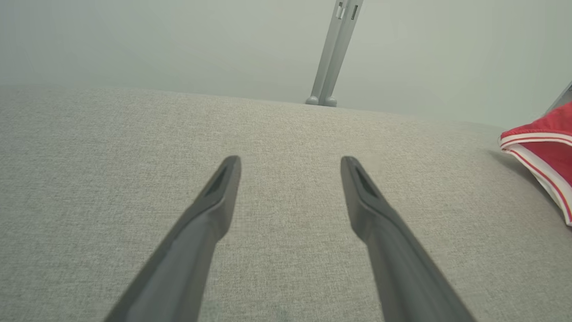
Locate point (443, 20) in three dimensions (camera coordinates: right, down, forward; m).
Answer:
(0.450, -0.401, 0.681)

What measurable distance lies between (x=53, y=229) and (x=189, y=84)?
0.565m

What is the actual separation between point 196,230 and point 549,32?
1.208 meters

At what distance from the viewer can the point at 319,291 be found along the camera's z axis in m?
0.185

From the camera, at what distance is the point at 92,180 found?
0.217 metres

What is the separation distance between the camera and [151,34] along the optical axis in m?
0.575

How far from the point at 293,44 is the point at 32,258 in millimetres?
652

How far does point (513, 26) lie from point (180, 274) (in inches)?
42.65

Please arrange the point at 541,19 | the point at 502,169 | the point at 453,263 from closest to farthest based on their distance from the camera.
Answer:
the point at 453,263
the point at 502,169
the point at 541,19

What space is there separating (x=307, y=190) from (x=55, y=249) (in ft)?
0.679

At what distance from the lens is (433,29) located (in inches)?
27.30

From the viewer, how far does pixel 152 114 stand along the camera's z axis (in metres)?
0.313

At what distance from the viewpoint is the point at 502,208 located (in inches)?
11.80

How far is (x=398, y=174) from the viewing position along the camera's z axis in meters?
0.306

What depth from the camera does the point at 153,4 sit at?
21.12 inches

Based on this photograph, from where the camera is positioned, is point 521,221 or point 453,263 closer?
point 453,263

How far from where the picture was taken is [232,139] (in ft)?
0.980

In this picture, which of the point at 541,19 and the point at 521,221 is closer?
the point at 521,221

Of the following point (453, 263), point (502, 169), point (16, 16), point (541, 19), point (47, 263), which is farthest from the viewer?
point (541, 19)

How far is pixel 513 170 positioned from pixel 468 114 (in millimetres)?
669

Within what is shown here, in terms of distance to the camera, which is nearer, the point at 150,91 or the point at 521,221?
the point at 521,221

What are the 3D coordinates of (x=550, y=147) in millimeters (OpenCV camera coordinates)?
(388, -19, 350)

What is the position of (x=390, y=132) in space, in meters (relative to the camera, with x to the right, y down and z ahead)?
(0.169, -0.047, 0.399)
